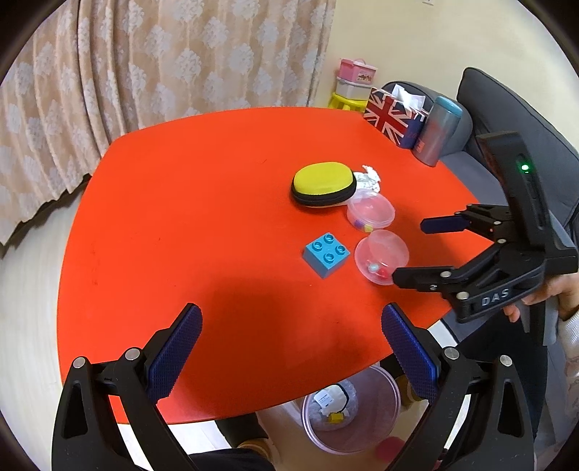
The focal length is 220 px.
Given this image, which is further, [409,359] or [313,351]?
[313,351]

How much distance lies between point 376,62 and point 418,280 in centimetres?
166.2

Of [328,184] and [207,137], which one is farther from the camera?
[207,137]

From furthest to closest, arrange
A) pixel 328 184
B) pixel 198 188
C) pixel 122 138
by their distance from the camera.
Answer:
pixel 122 138 > pixel 198 188 > pixel 328 184

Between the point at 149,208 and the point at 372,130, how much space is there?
0.494 meters

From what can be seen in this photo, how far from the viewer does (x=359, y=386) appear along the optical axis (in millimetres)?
482

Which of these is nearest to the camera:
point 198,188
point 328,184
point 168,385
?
point 168,385

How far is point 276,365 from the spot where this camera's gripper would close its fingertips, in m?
0.064

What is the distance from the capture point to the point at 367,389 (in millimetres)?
459

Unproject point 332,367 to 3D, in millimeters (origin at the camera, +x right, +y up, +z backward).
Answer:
(32, -98, -158)

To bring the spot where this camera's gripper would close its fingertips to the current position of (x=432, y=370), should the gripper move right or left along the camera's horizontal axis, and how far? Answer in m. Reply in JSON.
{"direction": "right", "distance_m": 0.050}

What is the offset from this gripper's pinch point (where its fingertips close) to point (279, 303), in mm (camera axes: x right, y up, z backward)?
(-11, -15, -57)

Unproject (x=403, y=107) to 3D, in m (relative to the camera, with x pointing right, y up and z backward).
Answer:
(0.242, 0.300, -0.368)

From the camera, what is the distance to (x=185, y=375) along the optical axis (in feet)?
0.451

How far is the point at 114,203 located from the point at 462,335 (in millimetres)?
1037

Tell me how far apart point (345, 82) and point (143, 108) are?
1.225 m

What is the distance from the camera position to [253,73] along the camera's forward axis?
2.962 ft

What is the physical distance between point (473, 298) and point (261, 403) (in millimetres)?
162

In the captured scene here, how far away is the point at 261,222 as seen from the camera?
0.783ft

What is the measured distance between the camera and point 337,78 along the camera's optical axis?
1.197 meters

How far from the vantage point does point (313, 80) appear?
108.7cm

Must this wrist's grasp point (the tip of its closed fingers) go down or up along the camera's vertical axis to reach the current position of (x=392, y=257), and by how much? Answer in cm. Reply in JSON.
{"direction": "up", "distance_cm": 2.3}

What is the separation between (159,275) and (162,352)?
13.9 cm

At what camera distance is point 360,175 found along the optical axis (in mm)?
268

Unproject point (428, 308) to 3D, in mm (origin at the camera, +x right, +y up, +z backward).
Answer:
(147, -68, -200)

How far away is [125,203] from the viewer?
230 mm

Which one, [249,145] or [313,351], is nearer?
[313,351]
